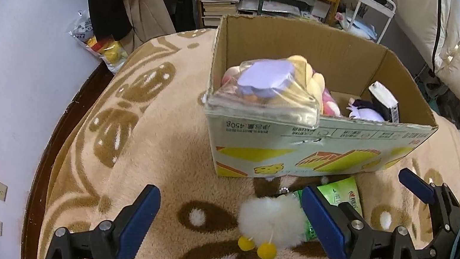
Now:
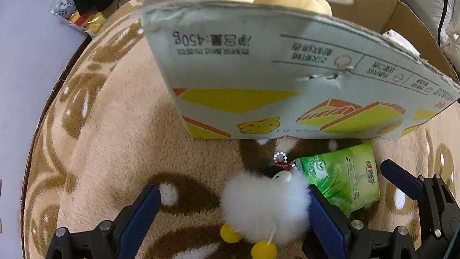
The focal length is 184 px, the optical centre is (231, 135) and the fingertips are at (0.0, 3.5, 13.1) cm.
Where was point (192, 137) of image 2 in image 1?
[217, 175]
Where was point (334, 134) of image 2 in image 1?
[324, 172]
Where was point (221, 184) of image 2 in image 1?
[239, 209]
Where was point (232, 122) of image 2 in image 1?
[250, 167]
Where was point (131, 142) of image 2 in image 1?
[168, 176]
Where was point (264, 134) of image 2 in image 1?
[272, 174]
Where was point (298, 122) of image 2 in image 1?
[296, 166]
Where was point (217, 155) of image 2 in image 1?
[236, 189]
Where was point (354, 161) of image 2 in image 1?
[339, 191]
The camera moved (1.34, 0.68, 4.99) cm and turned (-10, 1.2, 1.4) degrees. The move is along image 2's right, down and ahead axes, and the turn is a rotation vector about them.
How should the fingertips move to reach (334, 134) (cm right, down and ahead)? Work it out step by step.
Match in image 1: (324, 172)
Lens distortion: too large to triangulate
Depth by eye: about 13.4 cm
Right of the camera: about 8.5 cm
Down from the camera: about -0.1 cm
Offset = (right, down, depth) - fingertips = (8.5, -0.1, 13.4) - (0.0, 3.5, 13.1) = (8.5, -3.6, 0.3) cm
Between the fingers? no
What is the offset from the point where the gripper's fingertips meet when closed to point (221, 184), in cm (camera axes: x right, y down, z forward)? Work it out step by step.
Match in image 1: (239, 209)
Lens distortion: too large to triangulate
Depth by eye: about 13.5 cm
Right of the camera = (x - centre x) * depth / focal length = (221 - 231) * 13.5 / 184 = -0.7 cm
Down from the camera = (y - centre y) * depth / focal length = (184 - 135) * 13.5 / 184 = 3.6 cm
Offset = (right, down, depth) - fingertips = (-0.7, 3.6, 13.5) - (0.0, 3.5, 13.1) = (-0.7, 0.1, 0.4) cm
Between the fingers? yes
